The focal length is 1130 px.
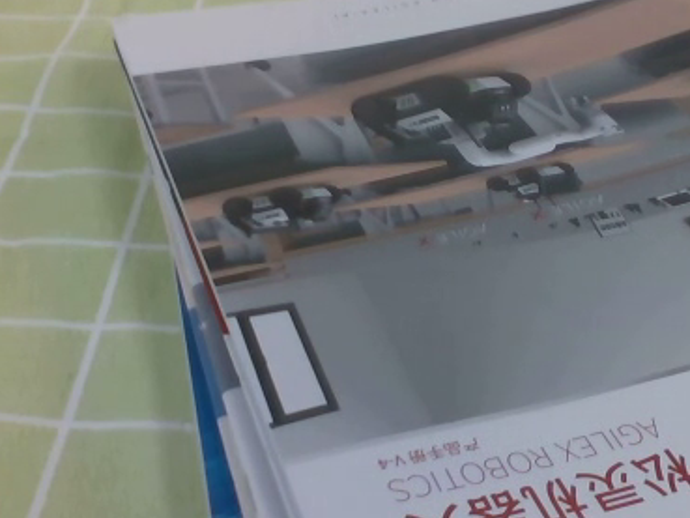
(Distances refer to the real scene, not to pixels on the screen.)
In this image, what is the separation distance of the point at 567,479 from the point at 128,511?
111mm

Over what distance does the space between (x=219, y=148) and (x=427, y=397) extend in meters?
0.135

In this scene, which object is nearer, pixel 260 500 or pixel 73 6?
pixel 260 500

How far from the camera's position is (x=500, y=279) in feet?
0.984

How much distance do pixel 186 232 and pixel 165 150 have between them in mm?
43

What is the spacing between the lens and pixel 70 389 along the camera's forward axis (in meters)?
0.318

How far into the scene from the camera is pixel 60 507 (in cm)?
28.5

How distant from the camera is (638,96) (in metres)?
0.375

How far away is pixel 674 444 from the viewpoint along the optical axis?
24.5cm

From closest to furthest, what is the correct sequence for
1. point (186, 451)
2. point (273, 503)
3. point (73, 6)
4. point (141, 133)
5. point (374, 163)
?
point (273, 503) → point (186, 451) → point (374, 163) → point (141, 133) → point (73, 6)

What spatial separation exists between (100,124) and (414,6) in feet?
0.417

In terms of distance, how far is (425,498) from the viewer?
238mm

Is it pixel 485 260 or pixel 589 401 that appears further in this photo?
pixel 485 260

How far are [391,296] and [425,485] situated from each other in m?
0.069

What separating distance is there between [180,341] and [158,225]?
6.0cm

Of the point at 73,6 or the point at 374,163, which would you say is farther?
the point at 73,6

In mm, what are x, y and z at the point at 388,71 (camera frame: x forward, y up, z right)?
(402, 65, 15)

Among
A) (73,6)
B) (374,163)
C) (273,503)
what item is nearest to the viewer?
(273,503)

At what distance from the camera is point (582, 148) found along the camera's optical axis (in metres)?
0.351

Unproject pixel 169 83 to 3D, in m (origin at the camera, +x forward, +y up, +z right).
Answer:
(0.403, 0.061, -0.061)

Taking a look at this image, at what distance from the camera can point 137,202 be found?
0.389 meters

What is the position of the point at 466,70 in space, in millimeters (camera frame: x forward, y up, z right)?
(398, 65, 42)

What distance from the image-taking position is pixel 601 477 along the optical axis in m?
0.238
